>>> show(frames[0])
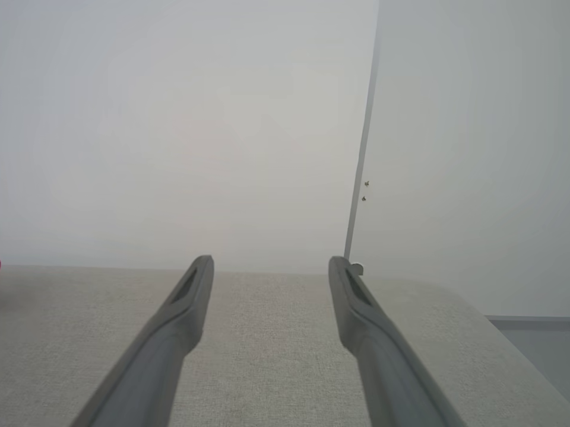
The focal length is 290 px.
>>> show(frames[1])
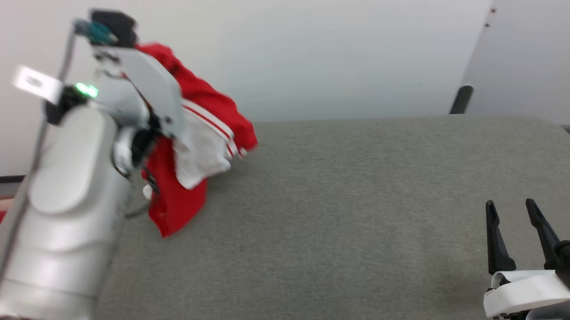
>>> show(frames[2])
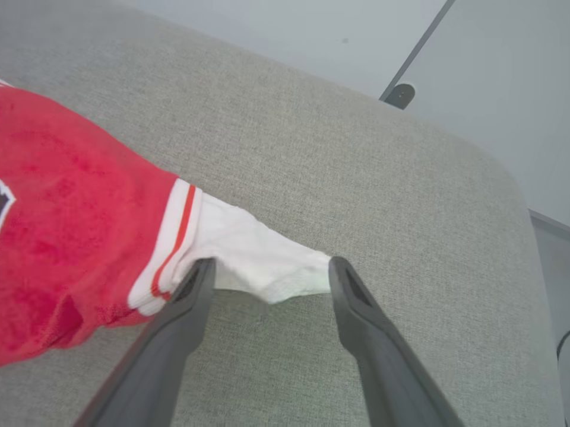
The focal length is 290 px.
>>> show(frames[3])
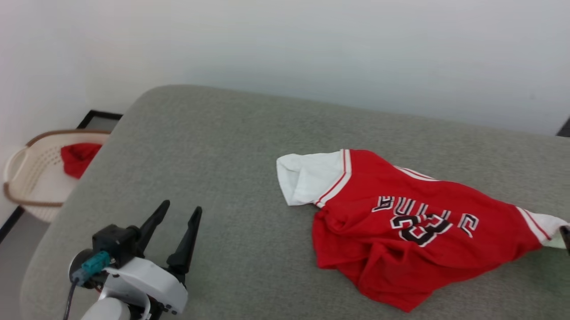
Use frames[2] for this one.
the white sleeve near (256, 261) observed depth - 5.5 inches
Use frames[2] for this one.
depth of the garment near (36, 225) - 5.1 inches
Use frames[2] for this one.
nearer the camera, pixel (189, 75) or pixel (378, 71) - Pixel (189, 75)
